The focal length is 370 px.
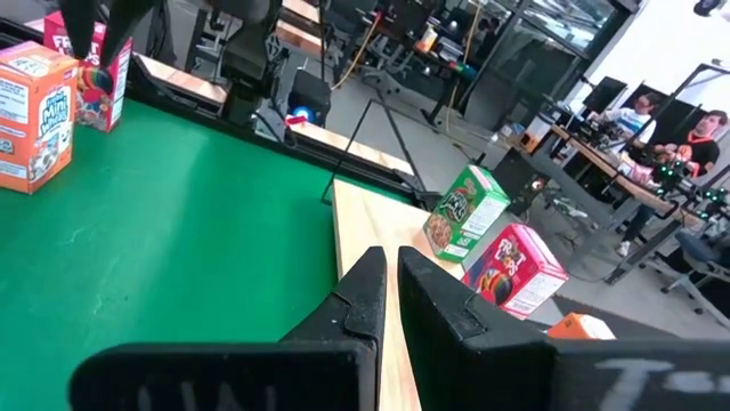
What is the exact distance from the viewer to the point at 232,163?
557 millimetres

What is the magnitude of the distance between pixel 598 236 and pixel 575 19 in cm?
298.5

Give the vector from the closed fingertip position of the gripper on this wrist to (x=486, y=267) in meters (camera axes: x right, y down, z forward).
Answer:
(0.131, 0.056, 0.320)

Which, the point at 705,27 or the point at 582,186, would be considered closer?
the point at 582,186

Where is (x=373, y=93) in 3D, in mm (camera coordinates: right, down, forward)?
(123, -1320, 4472)

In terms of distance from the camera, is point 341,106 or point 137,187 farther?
point 341,106

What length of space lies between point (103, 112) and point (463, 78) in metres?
4.73

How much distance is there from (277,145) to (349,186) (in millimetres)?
161

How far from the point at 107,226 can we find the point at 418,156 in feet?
10.62

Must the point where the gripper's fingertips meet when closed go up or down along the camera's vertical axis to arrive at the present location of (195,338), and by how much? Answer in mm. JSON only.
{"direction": "down", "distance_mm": 98}

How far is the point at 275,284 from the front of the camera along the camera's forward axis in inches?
16.05

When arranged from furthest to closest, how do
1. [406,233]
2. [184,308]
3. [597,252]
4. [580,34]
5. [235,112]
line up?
1. [580,34]
2. [597,252]
3. [235,112]
4. [406,233]
5. [184,308]

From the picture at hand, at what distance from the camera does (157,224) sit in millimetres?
400

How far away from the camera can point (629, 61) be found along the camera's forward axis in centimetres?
398.2

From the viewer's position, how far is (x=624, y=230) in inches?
131.65

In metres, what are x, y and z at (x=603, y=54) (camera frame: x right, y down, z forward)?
(2.832, -1.751, 4.341)

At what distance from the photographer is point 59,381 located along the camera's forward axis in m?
0.25

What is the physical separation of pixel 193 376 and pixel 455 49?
187.33 inches

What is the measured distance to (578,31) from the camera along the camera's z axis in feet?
14.77

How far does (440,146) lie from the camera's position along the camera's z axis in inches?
159.99

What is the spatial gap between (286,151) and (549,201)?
137.79 inches

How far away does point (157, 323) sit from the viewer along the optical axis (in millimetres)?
313

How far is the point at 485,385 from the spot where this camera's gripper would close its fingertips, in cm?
6.0

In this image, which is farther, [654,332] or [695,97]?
[695,97]

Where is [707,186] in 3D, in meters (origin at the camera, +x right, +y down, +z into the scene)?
(2.618, -0.125, 2.803)

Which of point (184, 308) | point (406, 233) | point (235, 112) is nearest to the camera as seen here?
point (184, 308)

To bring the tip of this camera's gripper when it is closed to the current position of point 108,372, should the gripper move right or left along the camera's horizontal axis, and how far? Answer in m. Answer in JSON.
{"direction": "left", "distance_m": 0.034}
